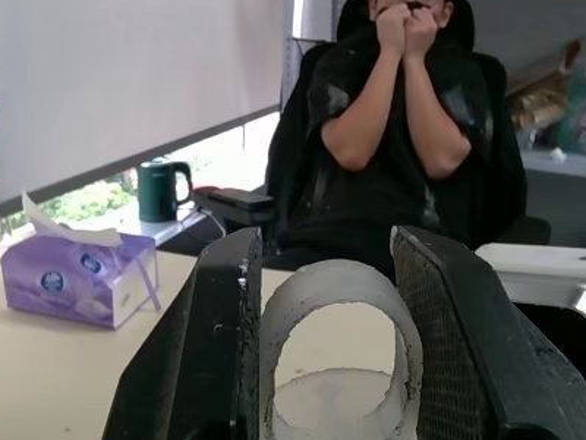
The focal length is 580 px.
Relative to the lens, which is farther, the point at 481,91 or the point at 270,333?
the point at 481,91

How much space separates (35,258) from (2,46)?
57.0 cm

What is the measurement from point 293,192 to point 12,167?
548 mm

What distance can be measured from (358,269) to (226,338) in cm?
3.0

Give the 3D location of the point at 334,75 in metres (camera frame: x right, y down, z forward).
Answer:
(0.084, -0.294, 1.178)

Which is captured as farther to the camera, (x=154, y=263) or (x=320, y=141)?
(x=320, y=141)

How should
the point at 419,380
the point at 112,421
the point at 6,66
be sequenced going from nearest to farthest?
1. the point at 112,421
2. the point at 419,380
3. the point at 6,66

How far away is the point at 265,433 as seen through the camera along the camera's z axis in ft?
0.306

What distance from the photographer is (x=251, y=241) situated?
0.093 metres

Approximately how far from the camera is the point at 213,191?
1.270 meters

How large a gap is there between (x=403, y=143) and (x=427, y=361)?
1.084 metres

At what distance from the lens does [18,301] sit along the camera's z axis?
1.795 feet

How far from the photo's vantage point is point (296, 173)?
1.223 meters

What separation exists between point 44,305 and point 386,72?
31.58 inches

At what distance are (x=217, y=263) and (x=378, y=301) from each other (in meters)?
0.025

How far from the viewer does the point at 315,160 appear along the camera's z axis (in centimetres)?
121.2

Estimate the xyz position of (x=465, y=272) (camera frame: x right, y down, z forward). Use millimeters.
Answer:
(24, 7, 82)

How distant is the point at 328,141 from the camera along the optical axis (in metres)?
1.159

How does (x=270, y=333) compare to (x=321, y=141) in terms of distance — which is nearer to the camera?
(x=270, y=333)

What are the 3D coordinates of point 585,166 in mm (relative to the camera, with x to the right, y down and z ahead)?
(699, -129, 1406)

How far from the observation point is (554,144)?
1.481 metres

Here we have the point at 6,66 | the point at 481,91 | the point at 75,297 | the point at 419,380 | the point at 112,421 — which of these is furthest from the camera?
the point at 481,91

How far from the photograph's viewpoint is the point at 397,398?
0.094m
